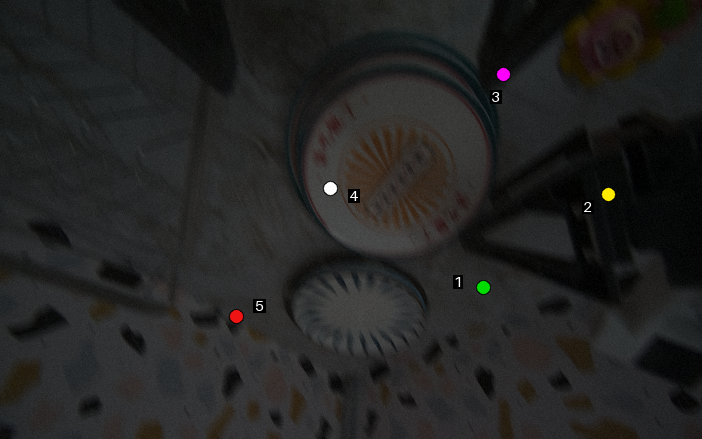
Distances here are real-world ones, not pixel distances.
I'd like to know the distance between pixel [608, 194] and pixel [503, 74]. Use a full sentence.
The estimated distance from pixel [503, 74] to pixel [608, 194] is 70 millimetres.
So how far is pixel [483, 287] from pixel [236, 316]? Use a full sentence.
The actual distance between pixel [483, 287] and pixel [236, 316] is close to 438 millimetres.
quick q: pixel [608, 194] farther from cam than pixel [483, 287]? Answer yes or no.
no
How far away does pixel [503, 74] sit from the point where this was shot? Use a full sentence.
The estimated depth of pixel [503, 74] from the camera is 81 millimetres.
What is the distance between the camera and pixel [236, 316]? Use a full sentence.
The range from the camera to pixel [236, 316] is 463 millimetres.
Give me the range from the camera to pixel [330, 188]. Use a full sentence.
Pixel [330, 188] lies at roughly 245 millimetres from the camera.
